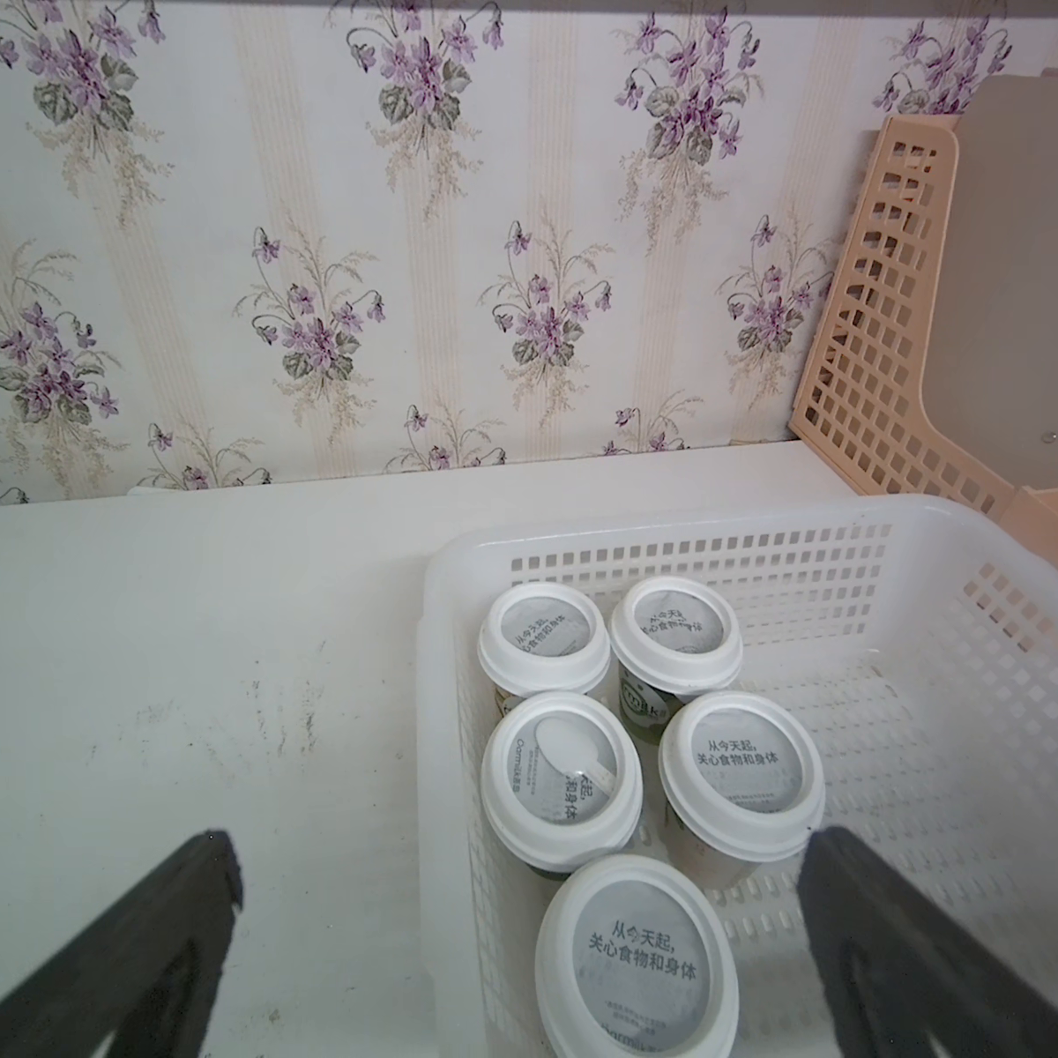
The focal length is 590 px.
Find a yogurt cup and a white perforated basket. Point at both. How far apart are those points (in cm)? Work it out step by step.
Yogurt cup: pixel (636, 979), depth ≈ 21.0 cm
White perforated basket: pixel (1030, 765), depth ≈ 32.7 cm
Offset in the image plane ≈ 24.1 cm
Depth offset = 32.7 - 21.0 = 11.7 cm
Straight-line distance = sqrt(offset in the image plane^2 + depth offset^2) = sqrt(24.1^2 + 11.7^2) = 26.8 cm
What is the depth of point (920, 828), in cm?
32.5
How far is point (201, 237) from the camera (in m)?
0.47
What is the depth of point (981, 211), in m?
0.47
